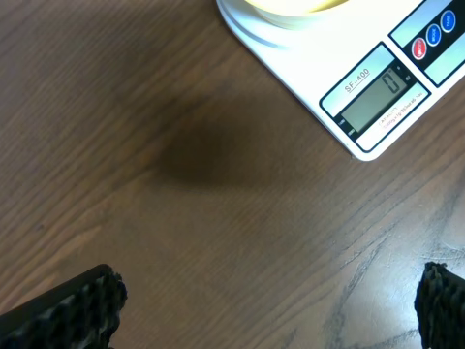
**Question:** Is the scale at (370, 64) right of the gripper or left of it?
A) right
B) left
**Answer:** A

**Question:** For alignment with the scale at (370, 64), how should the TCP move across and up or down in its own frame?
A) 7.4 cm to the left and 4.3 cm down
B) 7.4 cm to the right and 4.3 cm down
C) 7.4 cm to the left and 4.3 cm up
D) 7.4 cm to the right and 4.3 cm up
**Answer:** D

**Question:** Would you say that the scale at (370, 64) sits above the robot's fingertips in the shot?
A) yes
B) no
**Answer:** A

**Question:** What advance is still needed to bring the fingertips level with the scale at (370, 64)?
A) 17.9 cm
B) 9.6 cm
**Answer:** A

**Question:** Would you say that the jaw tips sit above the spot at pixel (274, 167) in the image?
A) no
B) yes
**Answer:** A

